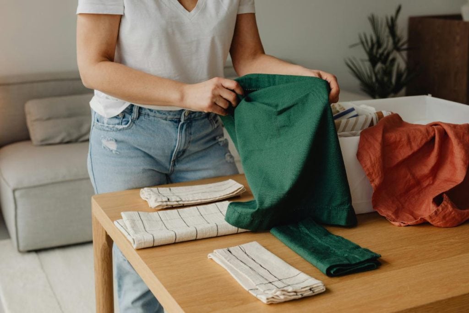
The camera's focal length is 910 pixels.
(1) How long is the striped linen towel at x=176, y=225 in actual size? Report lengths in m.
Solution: 0.309 m
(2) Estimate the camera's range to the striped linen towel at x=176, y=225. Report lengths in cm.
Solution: 221.7 cm
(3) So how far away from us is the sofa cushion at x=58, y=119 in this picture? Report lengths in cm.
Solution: 472.7 cm
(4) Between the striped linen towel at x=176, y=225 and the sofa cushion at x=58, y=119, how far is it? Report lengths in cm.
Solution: 265.1 cm
